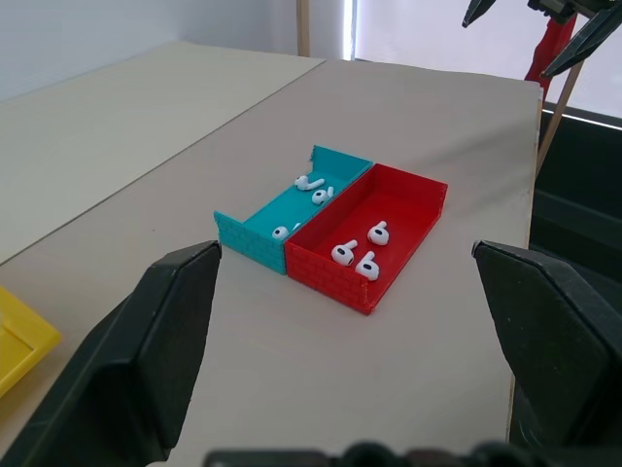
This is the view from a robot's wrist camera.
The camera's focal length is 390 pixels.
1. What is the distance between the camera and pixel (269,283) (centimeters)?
29.1 centimeters
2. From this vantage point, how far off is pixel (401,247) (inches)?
12.5 inches
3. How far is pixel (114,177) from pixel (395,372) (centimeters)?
36.5 centimeters
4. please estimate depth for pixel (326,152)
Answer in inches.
15.9 inches
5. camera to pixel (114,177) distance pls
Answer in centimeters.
42.7 centimeters
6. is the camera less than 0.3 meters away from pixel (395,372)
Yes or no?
yes
